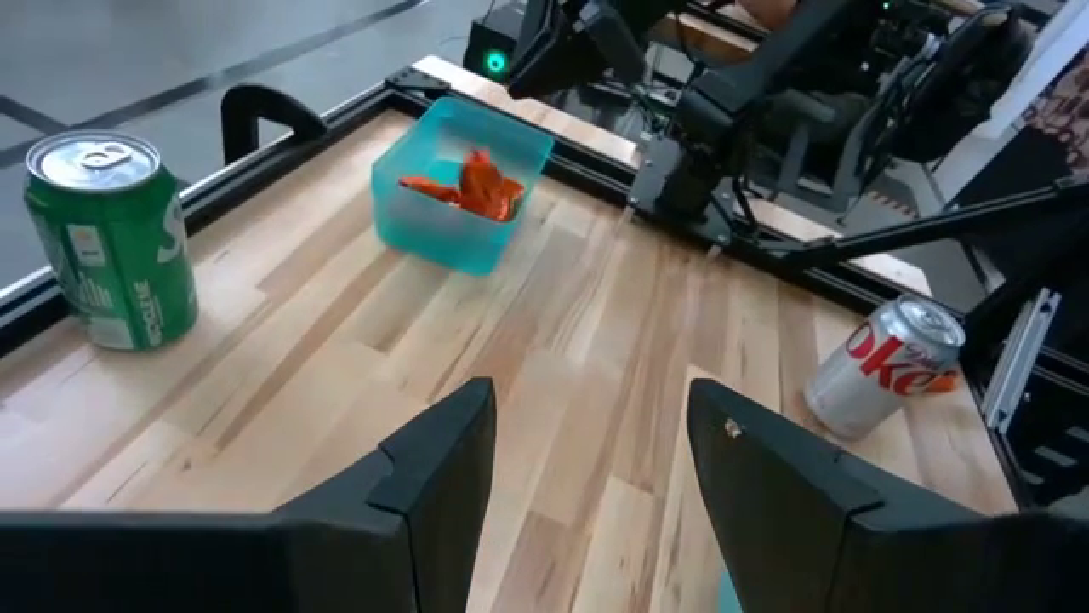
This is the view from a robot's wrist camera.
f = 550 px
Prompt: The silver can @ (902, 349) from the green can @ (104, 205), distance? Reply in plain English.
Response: The 3D distance between the silver can @ (902, 349) and the green can @ (104, 205) comes to 0.516 meters.

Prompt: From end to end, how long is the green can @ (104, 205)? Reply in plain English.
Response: The longest visible dimension of the green can @ (104, 205) is 0.127 meters.

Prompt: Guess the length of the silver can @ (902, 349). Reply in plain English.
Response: The longest visible dimension of the silver can @ (902, 349) is 0.129 meters.

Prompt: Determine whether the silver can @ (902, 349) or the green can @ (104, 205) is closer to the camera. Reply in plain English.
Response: In this photo, of the silver can @ (902, 349) and the green can @ (104, 205), the one closer to the camera is the green can.

